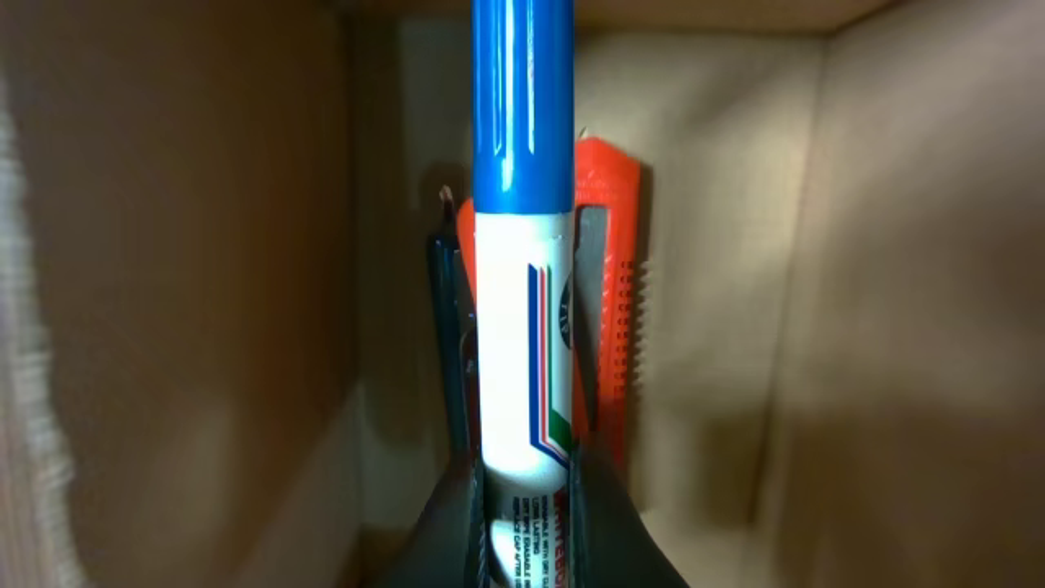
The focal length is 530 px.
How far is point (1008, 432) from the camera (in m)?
0.089
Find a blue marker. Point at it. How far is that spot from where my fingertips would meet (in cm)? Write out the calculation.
Where the fingertips would meet: at (516, 486), depth ≈ 9.5 cm
Blue marker: at (520, 26), depth ≈ 6.9 cm
Ahead = object depth - fingertip depth = 6.9 - 9.5 = -2.6 cm
Right of the fingertips ≈ 0.0 cm
Down from the fingertips ≈ -6.9 cm
Straight-line distance = √(ahead² + right² + down²) = √((-2.6)² + 0.0² + (-6.9)²) = 7.4 cm
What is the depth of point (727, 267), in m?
0.154
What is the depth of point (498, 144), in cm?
7.2
